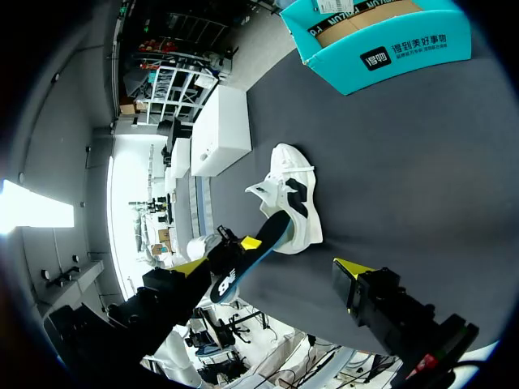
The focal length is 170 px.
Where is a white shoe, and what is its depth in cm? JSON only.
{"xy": [287, 188], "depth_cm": 39.1}
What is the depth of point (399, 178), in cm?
26.0
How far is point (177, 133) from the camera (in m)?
2.924
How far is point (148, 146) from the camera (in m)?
3.693
